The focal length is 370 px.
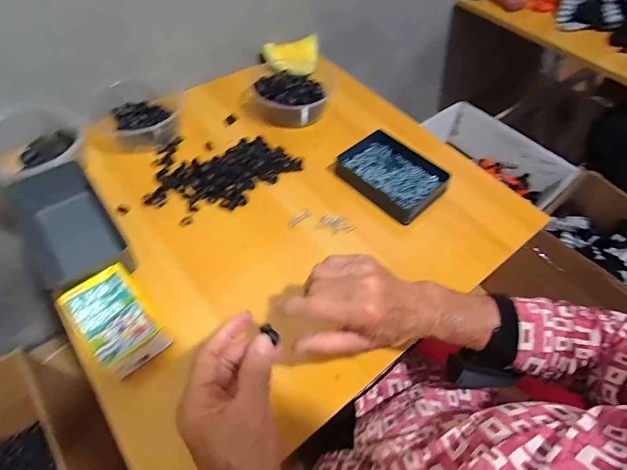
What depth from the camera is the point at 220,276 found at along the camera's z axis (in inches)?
18.49

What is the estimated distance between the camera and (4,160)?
56.7cm

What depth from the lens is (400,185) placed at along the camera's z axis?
0.56m

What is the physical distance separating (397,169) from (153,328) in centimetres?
41.0

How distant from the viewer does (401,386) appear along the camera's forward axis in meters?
0.44

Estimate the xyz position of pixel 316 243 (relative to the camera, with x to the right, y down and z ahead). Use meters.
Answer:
(0.005, 0.011, 0.492)

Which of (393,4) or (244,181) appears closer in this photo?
(244,181)

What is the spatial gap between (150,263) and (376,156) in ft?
1.20

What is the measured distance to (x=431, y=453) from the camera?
11.28 inches

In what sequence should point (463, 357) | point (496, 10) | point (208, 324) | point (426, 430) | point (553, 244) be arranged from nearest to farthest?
point (426, 430) < point (463, 357) < point (208, 324) < point (553, 244) < point (496, 10)

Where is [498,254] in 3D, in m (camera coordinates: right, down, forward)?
(0.261, 0.027, 0.501)

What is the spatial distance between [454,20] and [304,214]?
0.91m

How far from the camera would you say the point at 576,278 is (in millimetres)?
803

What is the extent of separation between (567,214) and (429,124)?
1.628 ft

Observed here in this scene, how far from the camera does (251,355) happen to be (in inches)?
11.24

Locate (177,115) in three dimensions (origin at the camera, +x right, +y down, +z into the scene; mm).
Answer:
(-221, -195, 614)

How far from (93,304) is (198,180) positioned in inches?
8.62

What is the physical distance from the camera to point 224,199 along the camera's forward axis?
53.8 centimetres

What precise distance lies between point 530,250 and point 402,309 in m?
0.66

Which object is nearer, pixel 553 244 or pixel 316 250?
pixel 316 250

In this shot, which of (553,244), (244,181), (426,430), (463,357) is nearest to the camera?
(426,430)

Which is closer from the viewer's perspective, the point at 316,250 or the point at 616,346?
the point at 616,346

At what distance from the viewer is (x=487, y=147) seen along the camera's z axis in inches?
43.17
